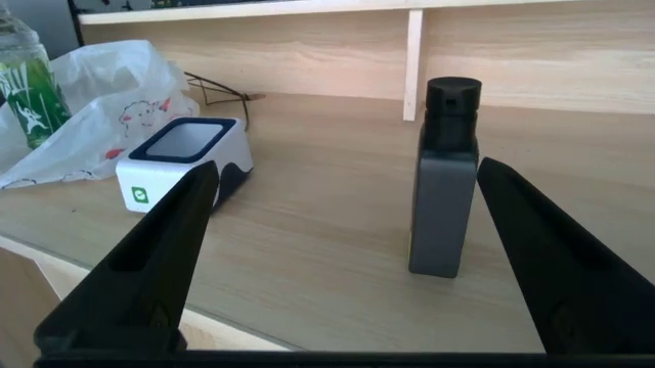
What's the camera depth reading for the bottle at x=444, y=184, in metres? Round it. Number only.
0.19
distance from camera to the spot at pixel x=464, y=125, in metres? Round it. Number only.
0.17
Next: depth of the spot at pixel x=29, y=109 minus depth of the spot at pixel x=385, y=288. (Unit: metres) Round it. Number only.
0.21
Could you figure out which of the spot at pixel x=440, y=103 and the spot at pixel x=295, y=150 is farther away?
spot at pixel x=295, y=150
